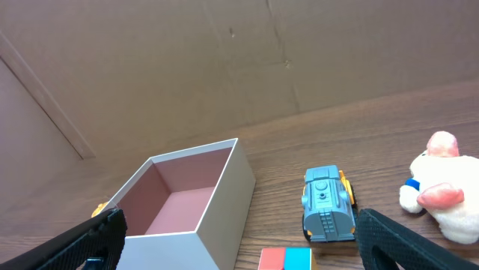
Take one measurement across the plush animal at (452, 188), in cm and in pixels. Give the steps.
True size: about 6.8 cm
Edge pixels: (434, 216), (474, 158)
Size in pixels = sqrt((474 - 434)^2 + (216 - 158)^2) = 70 px
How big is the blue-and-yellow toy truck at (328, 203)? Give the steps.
True size: about 8.3 cm
Edge pixels: (328, 166), (330, 241)
Size in pixels = sqrt((330 - 328)^2 + (241 - 166)^2) = 75 px
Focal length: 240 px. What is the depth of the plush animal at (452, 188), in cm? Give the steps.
Depth = focal length * true size / size in pixels = 240 * 6.8 / 70 = 23.3 cm
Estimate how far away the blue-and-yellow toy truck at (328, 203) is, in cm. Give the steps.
Depth = focal length * true size / size in pixels = 240 * 8.3 / 75 = 26.6 cm
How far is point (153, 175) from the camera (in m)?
0.465
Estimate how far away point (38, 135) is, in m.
0.913
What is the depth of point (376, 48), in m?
0.495
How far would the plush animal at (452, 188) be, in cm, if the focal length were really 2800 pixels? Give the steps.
Depth = focal length * true size / size in pixels = 2800 * 6.8 / 70 = 272.0 cm
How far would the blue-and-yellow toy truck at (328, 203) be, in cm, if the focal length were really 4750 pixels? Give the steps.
Depth = focal length * true size / size in pixels = 4750 * 8.3 / 75 = 525.7 cm
